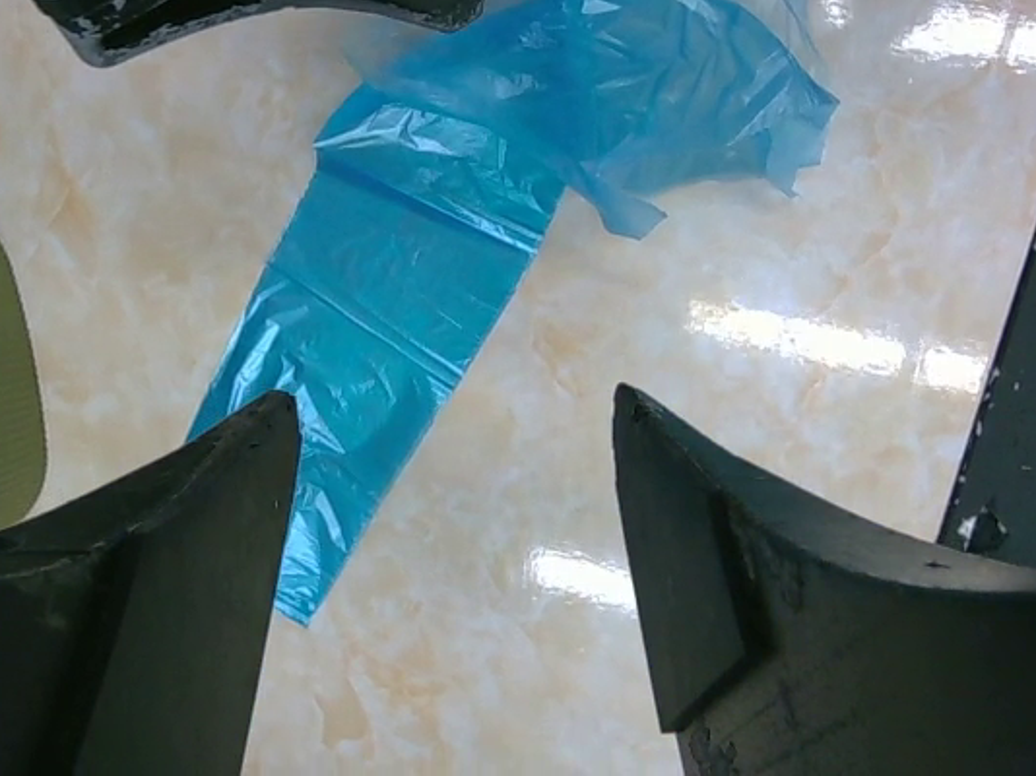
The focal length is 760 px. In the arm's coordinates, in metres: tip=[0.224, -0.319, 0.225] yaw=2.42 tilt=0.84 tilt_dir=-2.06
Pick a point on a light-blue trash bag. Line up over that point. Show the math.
Light-blue trash bag: pixel (637, 63)
Where the gripper would land: (573, 325)
Offset right in the picture ≈ 0.031 m
Offset up in the picture ≈ 0.095 m
Picture right, in the arm's axes = (cos(yaw), sin(yaw)) = (cos(2.42), sin(2.42)) = (-0.751, 0.661)
Picture up, in the arm's axes = (-sin(yaw), cos(yaw)) = (-0.661, -0.751)
Move = offset right * picture right + offset up * picture up = 0.031 * (-0.751, 0.661) + 0.095 * (-0.661, -0.751) = (-0.086, -0.051) m
New position = tip + move = (0.224, -0.319) + (-0.086, -0.051) = (0.138, -0.370) m
Distance to move = sqrt((-0.086)^2 + (-0.051)^2) = 0.100 m
Already lined up (within 0.02 m)? 0.100 >= 0.02, so no
